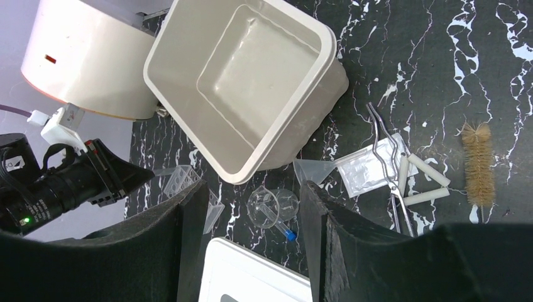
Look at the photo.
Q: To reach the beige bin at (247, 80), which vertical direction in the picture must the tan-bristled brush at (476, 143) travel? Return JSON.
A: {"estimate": "up"}
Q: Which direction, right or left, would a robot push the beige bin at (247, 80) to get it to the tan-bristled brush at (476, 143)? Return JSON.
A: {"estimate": "right"}
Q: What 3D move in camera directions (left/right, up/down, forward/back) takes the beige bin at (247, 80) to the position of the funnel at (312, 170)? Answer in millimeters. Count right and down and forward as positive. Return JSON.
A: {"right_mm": 105, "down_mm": 164, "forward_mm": -106}
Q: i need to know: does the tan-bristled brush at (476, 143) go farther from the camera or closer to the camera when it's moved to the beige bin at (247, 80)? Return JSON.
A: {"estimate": "farther"}
